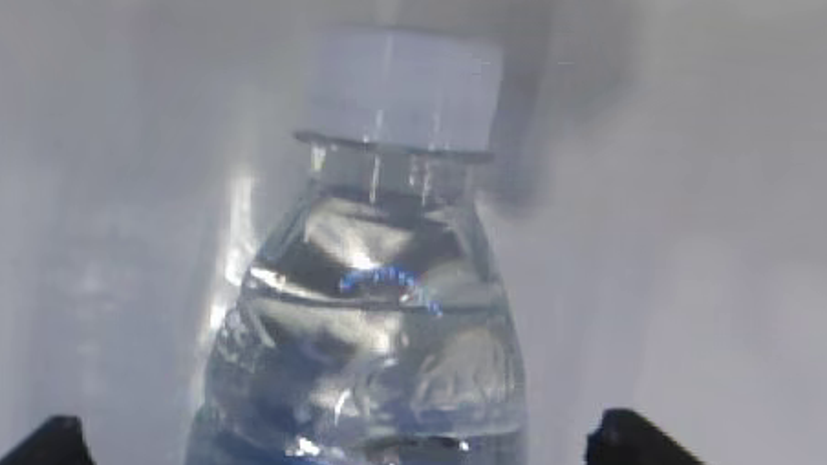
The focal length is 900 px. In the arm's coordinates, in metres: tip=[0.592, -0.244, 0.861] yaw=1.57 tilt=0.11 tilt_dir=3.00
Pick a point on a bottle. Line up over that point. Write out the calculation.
Bottle: pixel (368, 396)
Spot straight below the gripper: (331, 382)
Error right in the image ≈ 0.006 m
Error up in the image ≈ -0.003 m
Image right, in the arm's axes = (cos(yaw), sin(yaw)) = (cos(1.57), sin(1.57)) = (0.001, 1.000)
Image up, in the arm's axes = (-sin(yaw), cos(yaw)) = (-1.000, 0.001)
Move = error right * image right + error up * image up = 0.006 * (0.001, 1.000) + (-0.003) * (-1.000, 0.001) = (0.003, 0.006) m
New position = tip + move = (0.592, -0.244) + (0.003, 0.006) = (0.595, -0.238) m
Length of the move = sqrt(0.003^2 + 0.006^2) = 0.007 m
Lined up already (within 0.02 m)? 0.007 < 0.02, so yes
